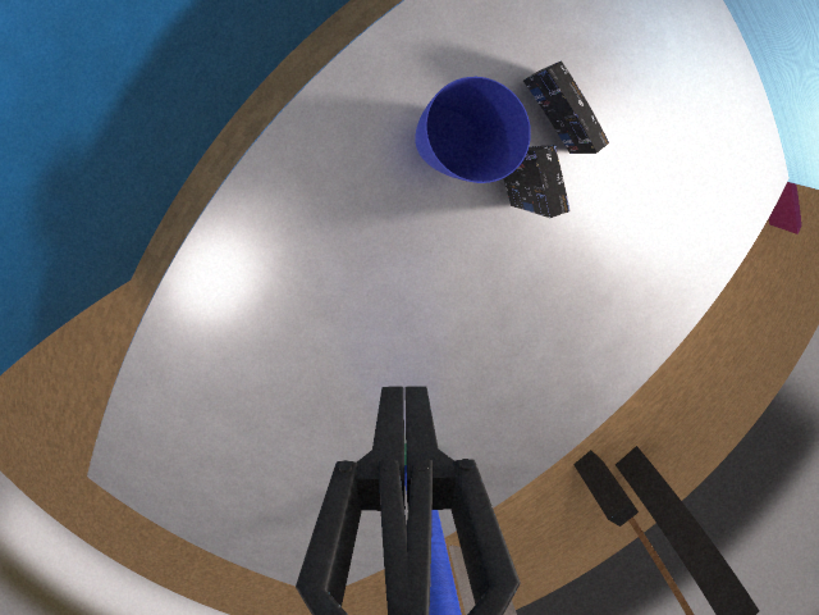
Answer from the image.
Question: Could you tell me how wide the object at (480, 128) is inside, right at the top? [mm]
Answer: About 85 mm

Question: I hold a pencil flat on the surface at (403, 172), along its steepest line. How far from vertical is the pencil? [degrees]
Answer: About 90°

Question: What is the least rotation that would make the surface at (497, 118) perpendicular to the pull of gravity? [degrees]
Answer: About 86°

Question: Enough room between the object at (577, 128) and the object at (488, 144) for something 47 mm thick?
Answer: Yes

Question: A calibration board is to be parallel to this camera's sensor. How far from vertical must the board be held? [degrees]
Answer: About 66°

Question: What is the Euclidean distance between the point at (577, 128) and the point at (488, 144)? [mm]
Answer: About 107 mm

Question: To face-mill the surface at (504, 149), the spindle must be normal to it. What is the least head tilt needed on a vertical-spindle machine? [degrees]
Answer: About 86°

